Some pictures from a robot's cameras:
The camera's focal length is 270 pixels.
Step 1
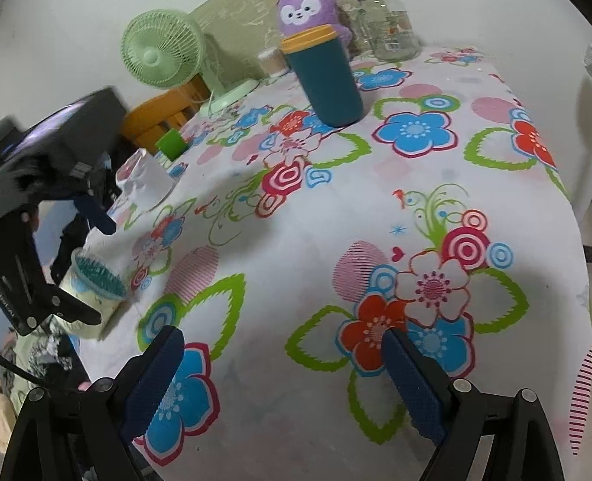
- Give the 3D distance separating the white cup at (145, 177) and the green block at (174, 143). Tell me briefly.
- 158 mm or so.
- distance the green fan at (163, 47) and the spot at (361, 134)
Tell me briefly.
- Looks like 483 mm.
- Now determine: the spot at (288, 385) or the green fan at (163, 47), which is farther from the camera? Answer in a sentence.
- I think the green fan at (163, 47).
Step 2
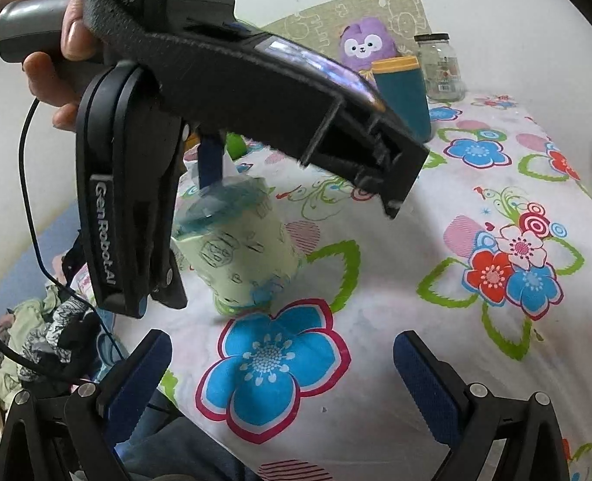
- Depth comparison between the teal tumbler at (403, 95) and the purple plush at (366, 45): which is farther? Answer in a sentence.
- The purple plush is deeper.
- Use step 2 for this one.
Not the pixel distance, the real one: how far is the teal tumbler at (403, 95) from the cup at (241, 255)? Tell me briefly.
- 259 mm
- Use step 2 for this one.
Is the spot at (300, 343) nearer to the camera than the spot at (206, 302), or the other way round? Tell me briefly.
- the spot at (300, 343)
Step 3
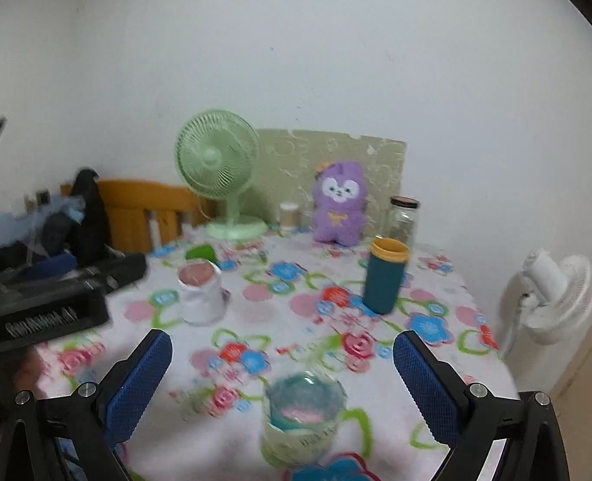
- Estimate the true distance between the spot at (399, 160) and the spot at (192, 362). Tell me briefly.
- Around 670 mm, point to point.
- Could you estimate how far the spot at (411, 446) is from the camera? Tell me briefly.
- Estimated at 181 mm.
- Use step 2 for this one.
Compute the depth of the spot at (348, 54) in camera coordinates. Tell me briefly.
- Maybe 491 mm.
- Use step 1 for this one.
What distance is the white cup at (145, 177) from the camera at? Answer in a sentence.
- It's roughly 313 mm from the lens.
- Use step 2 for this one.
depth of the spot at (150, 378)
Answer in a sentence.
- It's 81 mm away.
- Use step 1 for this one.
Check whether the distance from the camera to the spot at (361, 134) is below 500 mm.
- yes
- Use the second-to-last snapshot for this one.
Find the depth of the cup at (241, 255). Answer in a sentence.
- I'd say 145 mm.
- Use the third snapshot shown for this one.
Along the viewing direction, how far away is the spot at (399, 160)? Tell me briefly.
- Approximately 668 mm.
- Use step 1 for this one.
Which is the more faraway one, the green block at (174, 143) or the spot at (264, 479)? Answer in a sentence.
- The green block at (174, 143) is further away.
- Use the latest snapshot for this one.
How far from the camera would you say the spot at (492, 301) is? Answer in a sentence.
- It's roughly 701 mm from the lens.
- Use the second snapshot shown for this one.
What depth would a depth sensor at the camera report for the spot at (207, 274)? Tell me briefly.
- Roughly 153 mm.
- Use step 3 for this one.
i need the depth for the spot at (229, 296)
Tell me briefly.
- 426 mm.
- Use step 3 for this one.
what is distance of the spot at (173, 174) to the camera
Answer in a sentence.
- I'd estimate 837 mm.
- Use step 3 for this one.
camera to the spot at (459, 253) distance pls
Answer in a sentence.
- I'd say 695 mm.
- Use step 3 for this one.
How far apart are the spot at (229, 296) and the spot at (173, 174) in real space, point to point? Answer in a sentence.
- They're about 610 mm apart.
